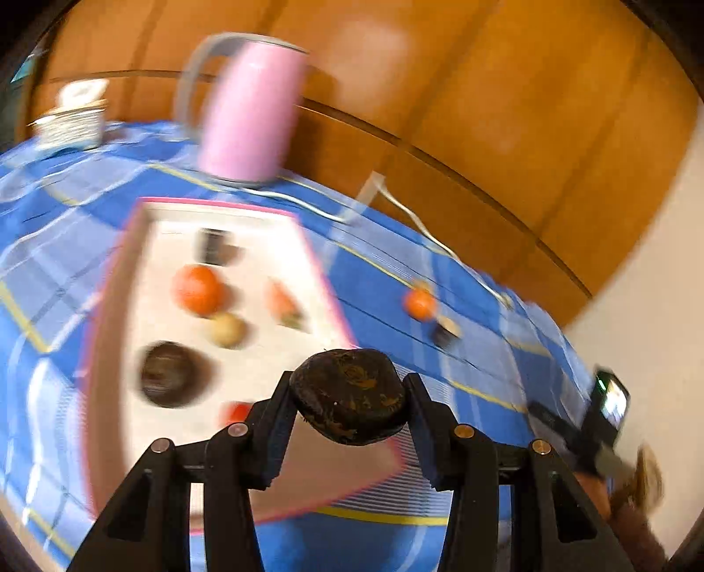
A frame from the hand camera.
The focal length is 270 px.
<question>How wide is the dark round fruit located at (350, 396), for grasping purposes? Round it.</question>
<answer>4 centimetres.</answer>
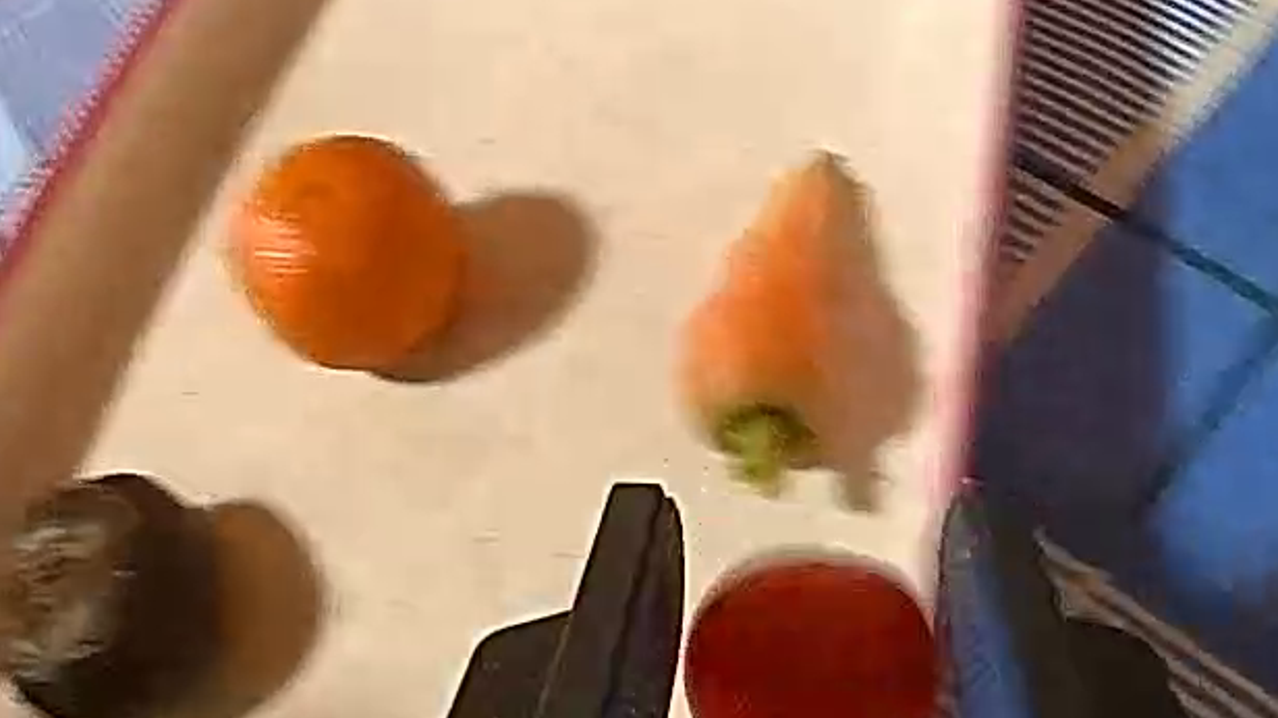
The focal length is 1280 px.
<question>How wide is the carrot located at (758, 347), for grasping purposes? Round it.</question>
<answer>2 centimetres.</answer>
